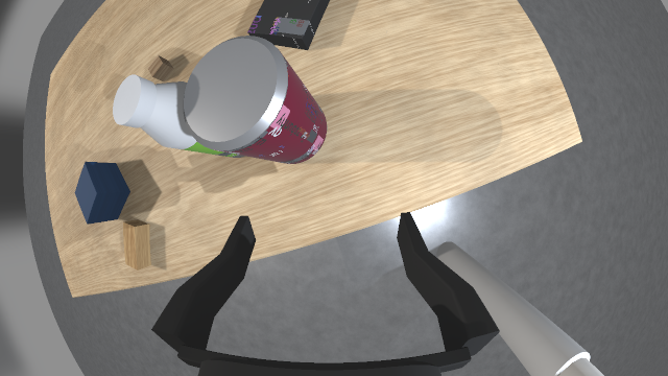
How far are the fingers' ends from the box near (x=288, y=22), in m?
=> That's about 0.202 m.
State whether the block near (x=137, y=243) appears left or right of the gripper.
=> It's left for the block near (x=137, y=243).
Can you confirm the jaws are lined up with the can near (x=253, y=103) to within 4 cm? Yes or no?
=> No.
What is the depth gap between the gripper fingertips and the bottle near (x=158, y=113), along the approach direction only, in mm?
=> 25 mm in the pointing direction.
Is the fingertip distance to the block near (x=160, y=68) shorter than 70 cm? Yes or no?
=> Yes.
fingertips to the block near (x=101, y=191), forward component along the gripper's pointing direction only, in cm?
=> Approximately 8.4 cm.
